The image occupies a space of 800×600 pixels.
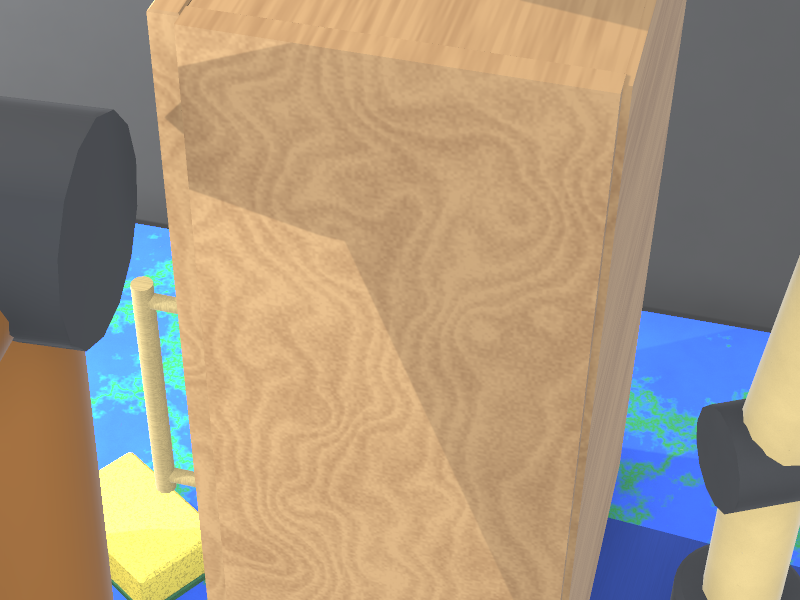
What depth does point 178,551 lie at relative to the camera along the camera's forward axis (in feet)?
3.438

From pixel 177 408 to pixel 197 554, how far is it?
0.161 metres

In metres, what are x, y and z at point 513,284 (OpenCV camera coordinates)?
(0.047, -0.006, 0.697)

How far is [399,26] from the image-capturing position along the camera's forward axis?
656 mm

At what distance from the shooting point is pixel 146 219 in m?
1.367

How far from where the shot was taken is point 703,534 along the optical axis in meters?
1.111

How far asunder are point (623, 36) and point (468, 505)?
0.250 metres

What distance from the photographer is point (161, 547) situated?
105.0 cm

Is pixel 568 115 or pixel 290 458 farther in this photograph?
pixel 290 458

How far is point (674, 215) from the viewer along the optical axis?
1233 mm

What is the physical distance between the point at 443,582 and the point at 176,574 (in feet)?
0.887

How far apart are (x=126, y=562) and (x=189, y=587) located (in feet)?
0.162

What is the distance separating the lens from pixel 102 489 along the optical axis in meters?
1.085

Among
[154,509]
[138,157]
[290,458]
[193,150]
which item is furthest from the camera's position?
[138,157]

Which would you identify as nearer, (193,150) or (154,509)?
(193,150)

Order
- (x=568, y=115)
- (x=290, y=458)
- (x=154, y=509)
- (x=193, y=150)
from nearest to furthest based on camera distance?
1. (x=568, y=115)
2. (x=193, y=150)
3. (x=290, y=458)
4. (x=154, y=509)

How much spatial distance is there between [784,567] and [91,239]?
20.47 inches

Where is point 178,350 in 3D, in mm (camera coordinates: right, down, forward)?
(-162, 37, 1236)

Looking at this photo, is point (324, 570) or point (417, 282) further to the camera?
point (324, 570)

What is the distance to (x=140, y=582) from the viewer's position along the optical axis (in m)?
1.032

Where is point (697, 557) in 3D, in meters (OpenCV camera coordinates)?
(0.185, 0.160, 1.050)

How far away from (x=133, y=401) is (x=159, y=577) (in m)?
0.190

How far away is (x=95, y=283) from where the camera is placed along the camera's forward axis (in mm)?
659
